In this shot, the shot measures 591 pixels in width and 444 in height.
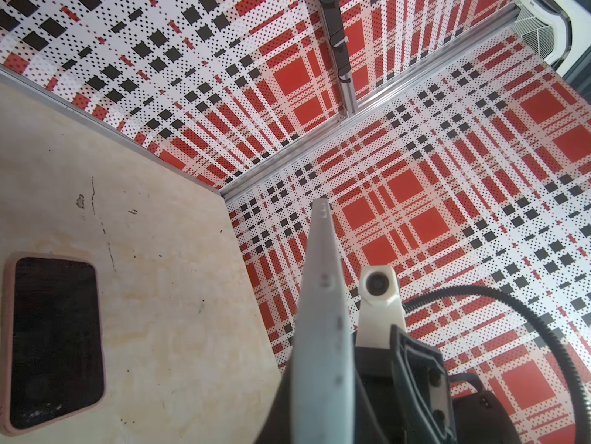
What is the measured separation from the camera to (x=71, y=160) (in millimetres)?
389

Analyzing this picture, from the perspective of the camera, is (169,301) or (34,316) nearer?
(34,316)

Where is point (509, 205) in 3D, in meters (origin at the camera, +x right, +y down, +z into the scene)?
(0.506, -0.035, 0.540)

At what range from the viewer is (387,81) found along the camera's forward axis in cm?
67.7

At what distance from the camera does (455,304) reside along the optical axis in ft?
1.787

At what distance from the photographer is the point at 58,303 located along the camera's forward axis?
28.3 centimetres

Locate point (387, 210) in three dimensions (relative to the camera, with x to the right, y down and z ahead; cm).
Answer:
(24.7, -2.8, 64.2)

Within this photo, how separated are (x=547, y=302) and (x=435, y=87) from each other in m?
0.563

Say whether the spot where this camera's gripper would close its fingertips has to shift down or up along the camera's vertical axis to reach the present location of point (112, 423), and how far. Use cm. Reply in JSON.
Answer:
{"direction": "down", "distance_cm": 14.7}

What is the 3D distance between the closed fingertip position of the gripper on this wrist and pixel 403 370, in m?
0.062

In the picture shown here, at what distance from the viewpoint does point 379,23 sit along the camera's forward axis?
522 mm

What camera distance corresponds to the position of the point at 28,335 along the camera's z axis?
252 mm

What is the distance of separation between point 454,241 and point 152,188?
2.200 ft

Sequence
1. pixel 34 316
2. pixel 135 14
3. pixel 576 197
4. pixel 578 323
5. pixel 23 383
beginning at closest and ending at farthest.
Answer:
pixel 23 383 < pixel 34 316 < pixel 135 14 < pixel 578 323 < pixel 576 197

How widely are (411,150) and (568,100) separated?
0.370m

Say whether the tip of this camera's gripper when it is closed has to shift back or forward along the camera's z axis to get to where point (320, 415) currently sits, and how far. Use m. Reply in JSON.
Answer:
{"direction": "back", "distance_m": 0.041}

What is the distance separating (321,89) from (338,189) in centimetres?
24.6

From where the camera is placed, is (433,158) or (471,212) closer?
(471,212)

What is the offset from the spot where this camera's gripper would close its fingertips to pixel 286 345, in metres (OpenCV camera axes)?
(-0.029, 0.255, 0.576)

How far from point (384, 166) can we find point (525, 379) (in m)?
0.540

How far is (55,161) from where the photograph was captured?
0.369 meters

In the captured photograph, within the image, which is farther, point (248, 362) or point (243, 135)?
point (243, 135)

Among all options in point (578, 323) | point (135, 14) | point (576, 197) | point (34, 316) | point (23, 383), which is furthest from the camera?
point (576, 197)

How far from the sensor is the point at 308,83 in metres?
0.597

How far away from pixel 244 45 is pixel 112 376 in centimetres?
51.8

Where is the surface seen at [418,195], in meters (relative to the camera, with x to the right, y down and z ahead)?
(0.323, -0.065, 0.620)

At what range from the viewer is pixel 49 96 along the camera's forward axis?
1.367 feet
